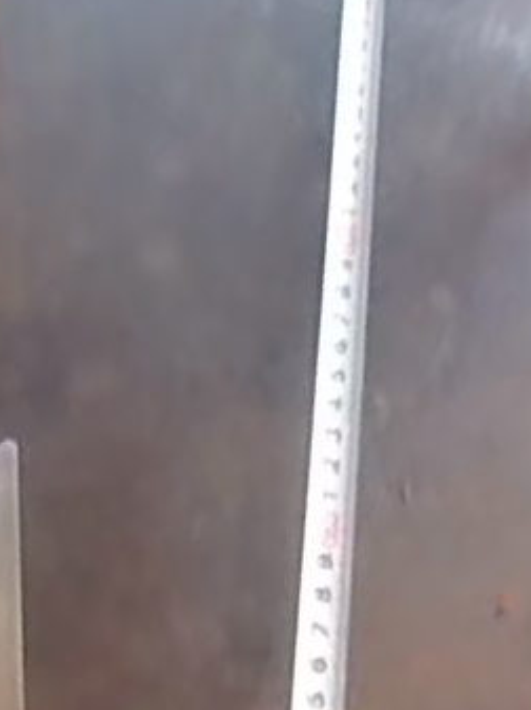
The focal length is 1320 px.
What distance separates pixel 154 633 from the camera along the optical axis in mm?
378

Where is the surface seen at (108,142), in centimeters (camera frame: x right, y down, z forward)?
(-5.6, -7.4, 47.7)

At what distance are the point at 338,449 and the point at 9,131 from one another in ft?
0.594

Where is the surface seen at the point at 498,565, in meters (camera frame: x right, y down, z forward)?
(0.071, 0.064, 0.406)

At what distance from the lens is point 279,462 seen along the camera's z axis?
411mm

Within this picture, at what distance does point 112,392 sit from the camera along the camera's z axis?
1.381 feet

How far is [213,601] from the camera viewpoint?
386mm

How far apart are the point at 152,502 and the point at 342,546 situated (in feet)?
0.217

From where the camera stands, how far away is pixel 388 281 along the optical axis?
45.9 cm

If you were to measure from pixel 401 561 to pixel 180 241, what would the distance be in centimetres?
13.4

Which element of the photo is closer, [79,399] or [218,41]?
[79,399]

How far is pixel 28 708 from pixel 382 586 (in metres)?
0.111

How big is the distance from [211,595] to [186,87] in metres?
0.200

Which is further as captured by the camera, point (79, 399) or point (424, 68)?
point (424, 68)

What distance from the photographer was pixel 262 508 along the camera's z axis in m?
0.403

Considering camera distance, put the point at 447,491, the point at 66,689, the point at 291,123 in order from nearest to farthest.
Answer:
the point at 66,689 < the point at 447,491 < the point at 291,123

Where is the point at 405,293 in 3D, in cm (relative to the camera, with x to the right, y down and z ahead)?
(4.7, -2.0, 45.8)

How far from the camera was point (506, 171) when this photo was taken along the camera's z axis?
49.8 centimetres

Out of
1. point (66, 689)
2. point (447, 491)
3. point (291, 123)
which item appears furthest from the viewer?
point (291, 123)

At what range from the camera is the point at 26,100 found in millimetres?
485

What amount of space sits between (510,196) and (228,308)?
0.385ft

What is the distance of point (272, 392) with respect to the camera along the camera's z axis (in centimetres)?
42.5

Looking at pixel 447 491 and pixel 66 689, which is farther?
pixel 447 491
